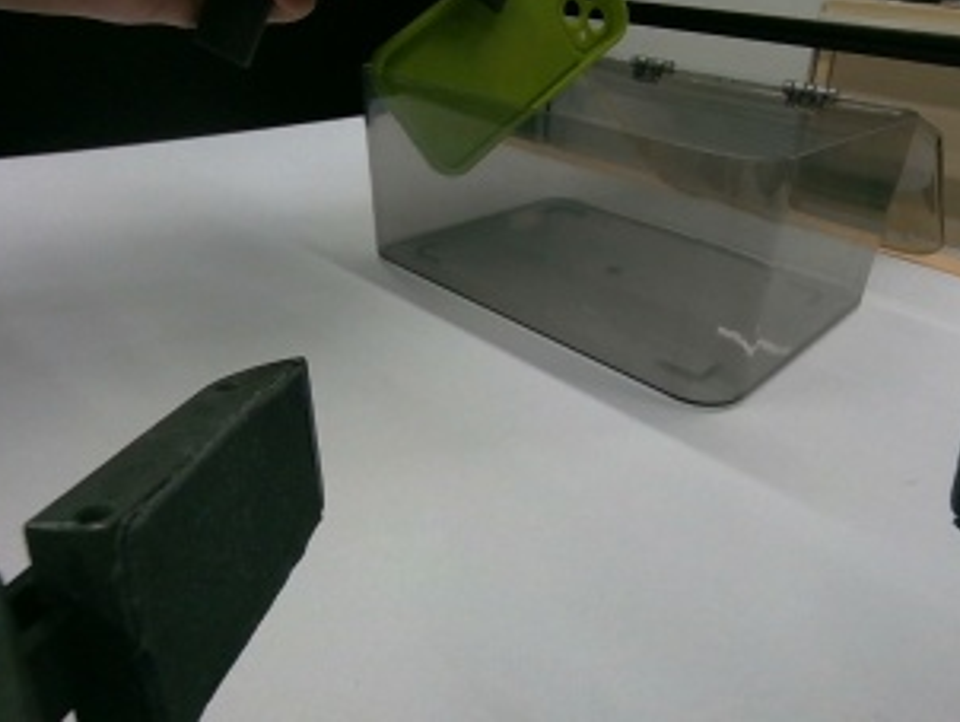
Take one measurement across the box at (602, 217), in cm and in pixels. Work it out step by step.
True size ≈ 25.0 cm
Edge pixels: (372, 174), (869, 268)
Size in the image = √((869 − 372)² + (268 − 174)²) = 506 px
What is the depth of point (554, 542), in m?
0.20
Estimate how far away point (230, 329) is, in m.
0.30
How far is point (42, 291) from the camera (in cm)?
32.2
